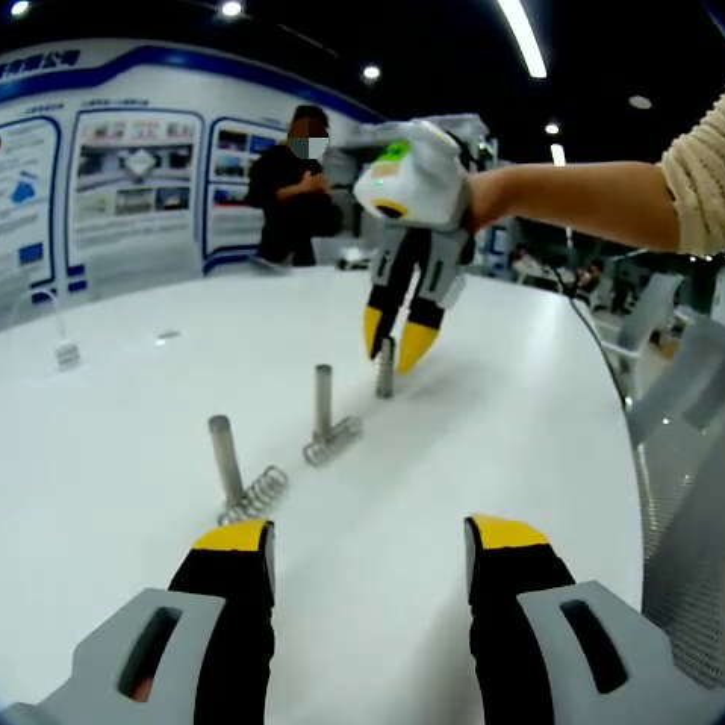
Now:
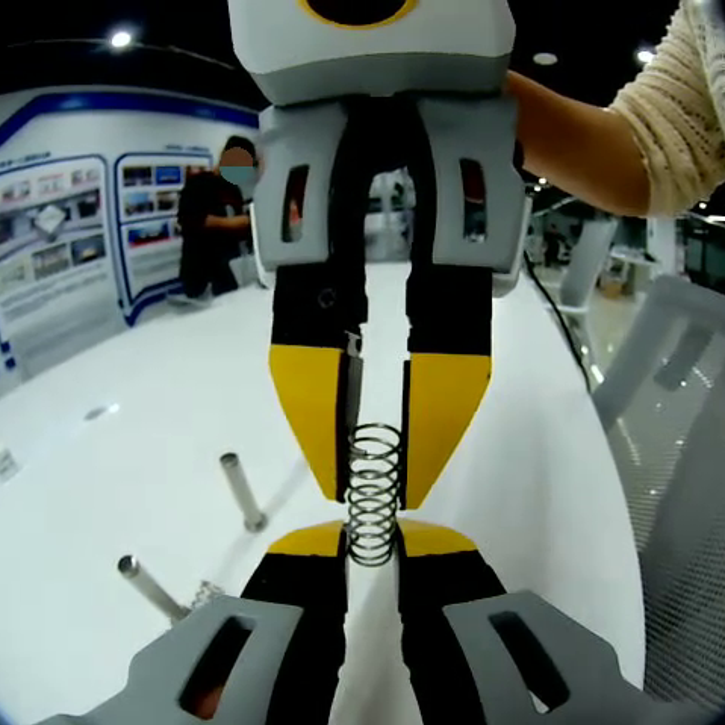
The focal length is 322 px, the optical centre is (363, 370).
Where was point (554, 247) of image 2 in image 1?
[622, 294]
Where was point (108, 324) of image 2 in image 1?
[180, 272]
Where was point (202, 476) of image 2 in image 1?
[276, 396]
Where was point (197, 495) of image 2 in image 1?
[270, 409]
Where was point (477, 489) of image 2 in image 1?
[516, 453]
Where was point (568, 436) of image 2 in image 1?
[598, 437]
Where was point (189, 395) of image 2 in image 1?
[268, 337]
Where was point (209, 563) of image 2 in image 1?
[273, 460]
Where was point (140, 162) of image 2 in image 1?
[236, 128]
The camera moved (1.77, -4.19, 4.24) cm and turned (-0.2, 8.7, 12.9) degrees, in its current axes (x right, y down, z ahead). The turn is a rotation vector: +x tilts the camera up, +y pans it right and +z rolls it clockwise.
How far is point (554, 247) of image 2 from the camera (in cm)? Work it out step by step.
Same point in image 1: (622, 294)
Lens distortion: too large to triangulate
Estimated depth ≈ 448.1 cm
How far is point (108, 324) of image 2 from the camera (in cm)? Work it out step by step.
Same point in image 1: (180, 272)
Lens distortion: too large to triangulate
Estimated depth ≈ 79.6 cm
